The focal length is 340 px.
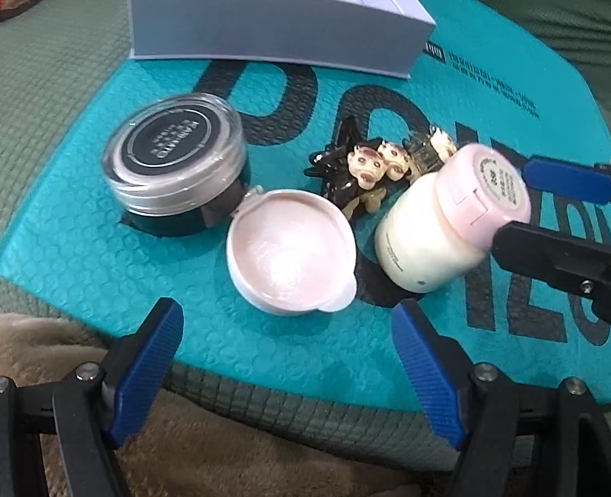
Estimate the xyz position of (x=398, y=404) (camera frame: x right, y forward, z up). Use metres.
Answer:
(0.049, 0.158, -0.081)

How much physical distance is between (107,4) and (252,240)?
11.30 inches

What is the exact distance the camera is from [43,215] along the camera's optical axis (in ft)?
0.464

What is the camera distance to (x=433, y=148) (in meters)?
0.175

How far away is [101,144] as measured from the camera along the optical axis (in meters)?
0.165

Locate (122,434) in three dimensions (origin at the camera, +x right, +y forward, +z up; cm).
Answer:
(-4.1, 6.2, -4.5)

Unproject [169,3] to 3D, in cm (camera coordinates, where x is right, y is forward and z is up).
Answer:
(-8.2, 15.5, 14.8)

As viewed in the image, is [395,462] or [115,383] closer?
[115,383]

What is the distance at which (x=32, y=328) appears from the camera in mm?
118

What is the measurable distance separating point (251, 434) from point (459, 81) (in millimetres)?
336

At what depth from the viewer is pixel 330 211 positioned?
0.159 meters

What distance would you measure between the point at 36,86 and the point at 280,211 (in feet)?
0.687

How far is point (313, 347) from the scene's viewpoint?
160 millimetres

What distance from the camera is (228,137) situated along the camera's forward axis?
0.429ft

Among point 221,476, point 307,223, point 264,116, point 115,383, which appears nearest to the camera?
point 115,383

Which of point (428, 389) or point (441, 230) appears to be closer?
point (428, 389)

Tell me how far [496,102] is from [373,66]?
0.159m

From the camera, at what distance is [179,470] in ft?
0.354

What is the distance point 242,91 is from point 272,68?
3.4cm

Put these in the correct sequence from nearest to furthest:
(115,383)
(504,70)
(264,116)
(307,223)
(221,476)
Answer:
(115,383) → (221,476) → (307,223) → (264,116) → (504,70)

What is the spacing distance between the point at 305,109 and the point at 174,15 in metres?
0.110

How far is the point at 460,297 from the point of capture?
18.4 cm
